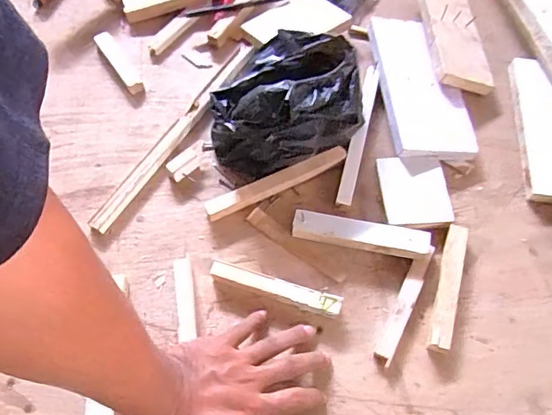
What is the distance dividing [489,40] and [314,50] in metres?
0.264

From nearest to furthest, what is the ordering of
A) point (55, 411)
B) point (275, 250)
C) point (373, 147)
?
point (55, 411)
point (275, 250)
point (373, 147)

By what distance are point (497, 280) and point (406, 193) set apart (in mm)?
137

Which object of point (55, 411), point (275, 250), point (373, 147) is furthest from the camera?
point (373, 147)

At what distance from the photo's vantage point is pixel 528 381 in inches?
18.63

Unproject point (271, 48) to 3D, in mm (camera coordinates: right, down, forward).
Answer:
(-6, -196, 599)

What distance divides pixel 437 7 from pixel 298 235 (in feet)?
1.232

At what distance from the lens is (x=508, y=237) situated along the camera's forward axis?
1.790ft

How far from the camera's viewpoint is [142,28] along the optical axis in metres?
0.684

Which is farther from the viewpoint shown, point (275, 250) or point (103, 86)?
point (103, 86)

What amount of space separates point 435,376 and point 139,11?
602mm

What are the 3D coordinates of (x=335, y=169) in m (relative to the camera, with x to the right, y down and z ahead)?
(0.073, -0.046, 0.589)

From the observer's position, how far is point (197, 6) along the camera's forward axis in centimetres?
68.3

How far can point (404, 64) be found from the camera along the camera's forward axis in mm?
619

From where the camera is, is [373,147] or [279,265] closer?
[279,265]

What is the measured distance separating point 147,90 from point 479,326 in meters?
0.492

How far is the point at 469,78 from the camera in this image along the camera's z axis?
2.029 ft

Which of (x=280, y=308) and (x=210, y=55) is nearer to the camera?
(x=280, y=308)

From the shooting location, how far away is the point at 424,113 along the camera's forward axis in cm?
59.2

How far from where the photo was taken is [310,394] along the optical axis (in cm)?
44.7

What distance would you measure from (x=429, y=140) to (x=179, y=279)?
330mm

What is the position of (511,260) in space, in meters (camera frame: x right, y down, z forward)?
(0.263, 0.060, 0.533)

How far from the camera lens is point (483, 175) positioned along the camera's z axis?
58.0 cm
